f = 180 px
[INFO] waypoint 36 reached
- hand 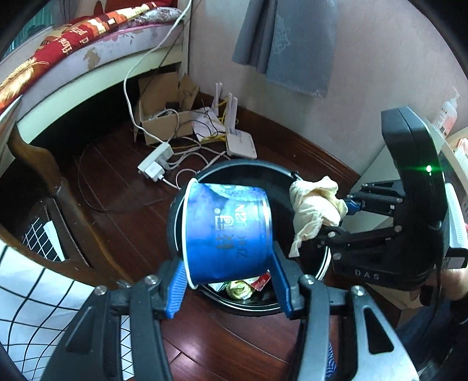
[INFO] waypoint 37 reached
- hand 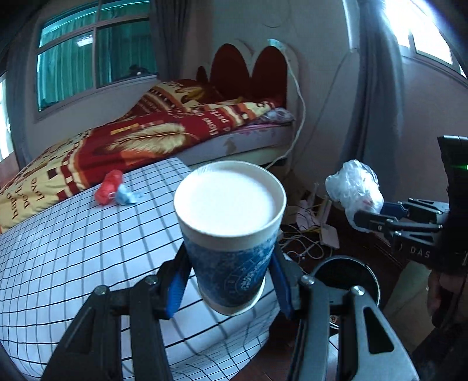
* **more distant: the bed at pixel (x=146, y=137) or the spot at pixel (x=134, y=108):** the spot at pixel (x=134, y=108)
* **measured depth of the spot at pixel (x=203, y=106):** 100.1 cm
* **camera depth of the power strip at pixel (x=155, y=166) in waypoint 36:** 52.7 cm
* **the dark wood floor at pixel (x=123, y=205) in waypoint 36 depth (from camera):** 49.7 cm
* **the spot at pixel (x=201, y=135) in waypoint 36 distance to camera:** 67.5 cm
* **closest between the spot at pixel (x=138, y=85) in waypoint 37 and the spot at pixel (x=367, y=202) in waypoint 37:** the spot at pixel (x=367, y=202) in waypoint 37
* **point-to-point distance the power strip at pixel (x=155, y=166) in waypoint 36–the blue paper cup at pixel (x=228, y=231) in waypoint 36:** 50.2 cm
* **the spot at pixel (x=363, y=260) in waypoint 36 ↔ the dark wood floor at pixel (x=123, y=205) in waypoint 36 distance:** 58.8 cm
